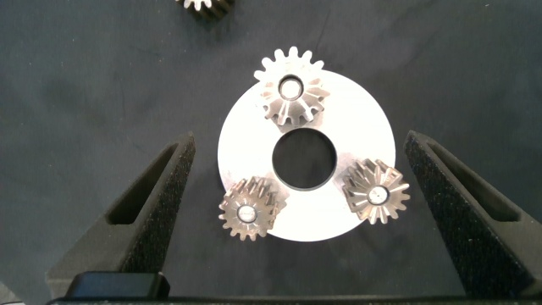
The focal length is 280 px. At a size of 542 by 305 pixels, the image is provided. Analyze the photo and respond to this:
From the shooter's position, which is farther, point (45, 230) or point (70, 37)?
point (45, 230)

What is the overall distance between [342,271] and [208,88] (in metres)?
0.190

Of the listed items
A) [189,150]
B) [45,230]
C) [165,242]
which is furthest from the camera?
[45,230]

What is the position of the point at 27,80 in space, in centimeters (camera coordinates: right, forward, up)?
(-20.9, 23.1, 6.2)

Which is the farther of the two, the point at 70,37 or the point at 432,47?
the point at 70,37

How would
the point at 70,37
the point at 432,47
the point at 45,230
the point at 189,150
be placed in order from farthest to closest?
the point at 45,230
the point at 70,37
the point at 432,47
the point at 189,150

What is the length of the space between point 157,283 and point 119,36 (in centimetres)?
22.0

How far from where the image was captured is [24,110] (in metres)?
0.236

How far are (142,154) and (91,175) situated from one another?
2.12 inches

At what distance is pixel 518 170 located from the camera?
0.208 metres

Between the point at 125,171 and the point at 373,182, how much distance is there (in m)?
0.202

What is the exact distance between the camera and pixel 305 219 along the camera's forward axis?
0.721 feet

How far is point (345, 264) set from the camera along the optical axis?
235 millimetres

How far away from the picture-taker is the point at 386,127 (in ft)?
0.658

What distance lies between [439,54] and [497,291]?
17.6 centimetres

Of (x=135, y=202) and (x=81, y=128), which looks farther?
(x=81, y=128)

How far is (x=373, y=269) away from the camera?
233mm

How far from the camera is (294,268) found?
239mm

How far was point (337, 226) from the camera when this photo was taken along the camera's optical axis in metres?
0.218

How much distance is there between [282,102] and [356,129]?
62 mm

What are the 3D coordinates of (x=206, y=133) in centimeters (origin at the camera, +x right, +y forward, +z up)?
(-5.6, 22.3, 1.6)

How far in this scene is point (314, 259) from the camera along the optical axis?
236mm

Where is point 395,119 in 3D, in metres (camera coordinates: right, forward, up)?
(0.092, 0.208, 0.026)
